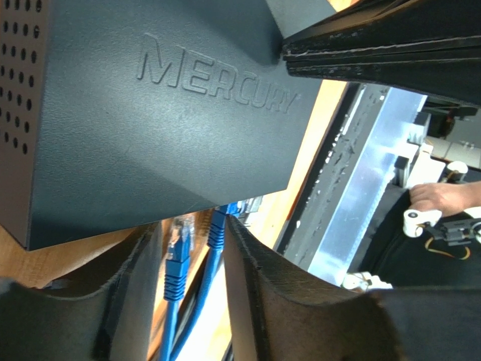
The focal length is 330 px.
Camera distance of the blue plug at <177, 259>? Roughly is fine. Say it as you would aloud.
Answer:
sixteen centimetres
